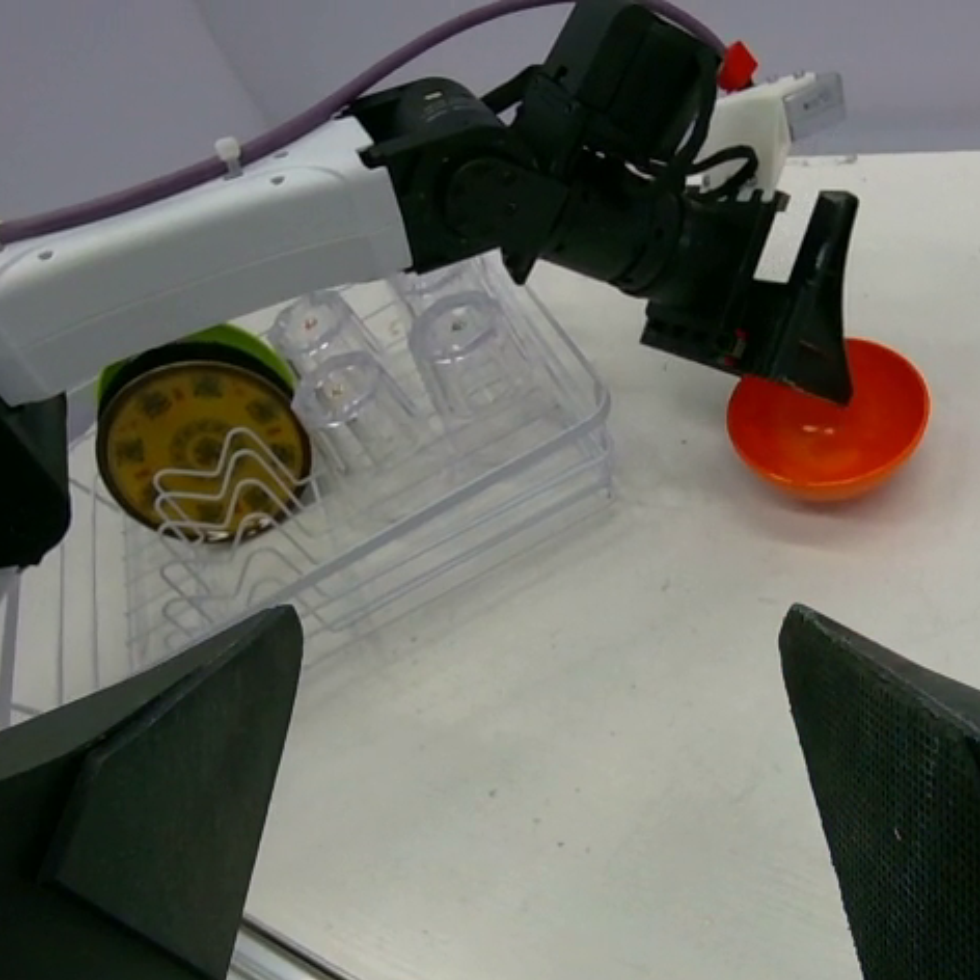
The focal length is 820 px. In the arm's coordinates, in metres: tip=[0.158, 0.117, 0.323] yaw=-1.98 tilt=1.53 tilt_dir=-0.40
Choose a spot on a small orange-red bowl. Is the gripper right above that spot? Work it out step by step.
Small orange-red bowl: pixel (831, 426)
Where the gripper would land: (758, 928)
Error right in the picture ≈ 0.091 m
Error up in the picture ≈ 0.272 m
Picture right, in the arm's axes = (cos(yaw), sin(yaw)) = (cos(-1.98), sin(-1.98)) = (-0.398, -0.917)
Picture up, in the arm's axes = (-sin(yaw), cos(yaw)) = (0.917, -0.398)
Move = error right * picture right + error up * picture up = 0.091 * (-0.398, -0.917) + 0.272 * (0.917, -0.398) = (0.213, -0.192) m
New position = tip + move = (0.158, 0.117) + (0.213, -0.192) = (0.371, -0.075) m
Length of the move = sqrt(0.213^2 + (-0.192)^2) = 0.287 m
Lined up (within 0.02 m)? 0.287 >= 0.02, so no
